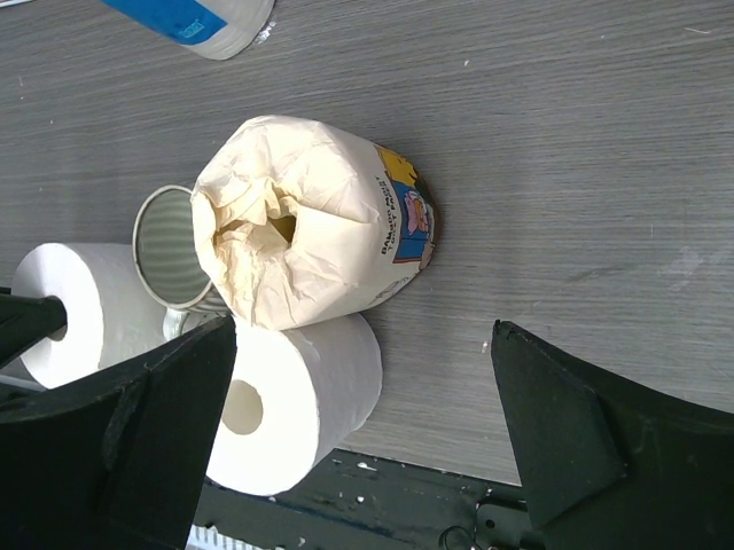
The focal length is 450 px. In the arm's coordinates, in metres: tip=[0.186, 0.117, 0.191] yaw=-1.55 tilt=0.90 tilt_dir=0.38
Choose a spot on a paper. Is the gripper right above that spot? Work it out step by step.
Paper: pixel (314, 218)
Going straight down, the gripper lands at: (467, 290)
Error right in the image: about -0.049 m
Error up in the image: about 0.041 m
Image right, in the arm's axes = (cos(yaw), sin(yaw)) = (cos(-1.55), sin(-1.55)) = (0.021, -1.000)
Image up, in the arm's axes = (-sin(yaw), cos(yaw)) = (1.000, 0.021)
Move = error right * image right + error up * image up = -0.049 * (0.021, -1.000) + 0.041 * (1.000, 0.021) = (0.040, 0.050) m
Goal = tip + move = (0.186, 0.117) + (0.040, 0.050) = (0.226, 0.167) m
Length of the move = sqrt(0.040^2 + 0.050^2) = 0.064 m
Lined up (within 0.02 m)? 0.064 >= 0.02, so no
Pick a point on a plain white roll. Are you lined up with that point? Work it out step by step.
Plain white roll: pixel (306, 384)
Going straight down, the gripper lands at: (467, 290)
Error right in the image: about -0.068 m
Error up in the image: about -0.049 m
Image right, in the arm's axes = (cos(yaw), sin(yaw)) = (cos(-1.55), sin(-1.55)) = (0.021, -1.000)
Image up, in the arm's axes = (-sin(yaw), cos(yaw)) = (1.000, 0.021)
Move = error right * image right + error up * image up = -0.068 * (0.021, -1.000) + (-0.049) * (1.000, 0.021) = (-0.050, 0.067) m
Goal = tip + move = (0.186, 0.117) + (-0.050, 0.067) = (0.136, 0.184) m
Length of the move = sqrt((-0.050)^2 + 0.067^2) = 0.084 m
Lined up (within 0.02 m)? 0.084 >= 0.02, so no
